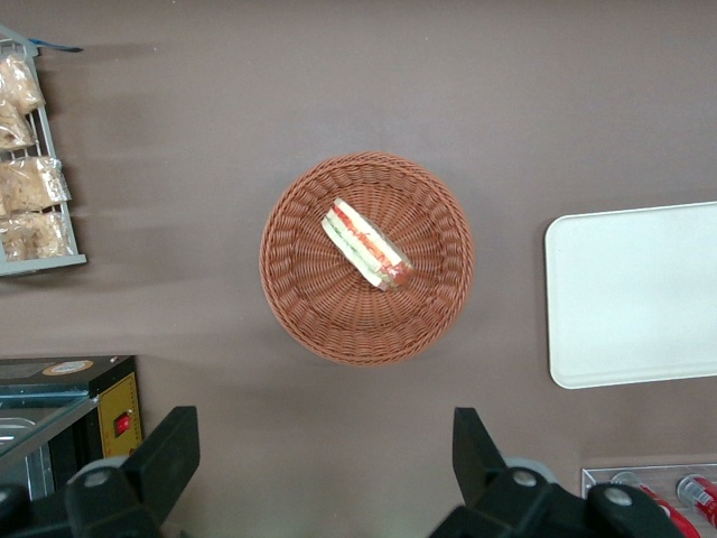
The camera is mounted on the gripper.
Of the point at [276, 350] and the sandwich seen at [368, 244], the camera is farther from the point at [276, 350].
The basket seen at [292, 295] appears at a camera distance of 64 cm.
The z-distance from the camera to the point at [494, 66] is 62 cm.
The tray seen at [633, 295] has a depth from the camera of 65 cm.
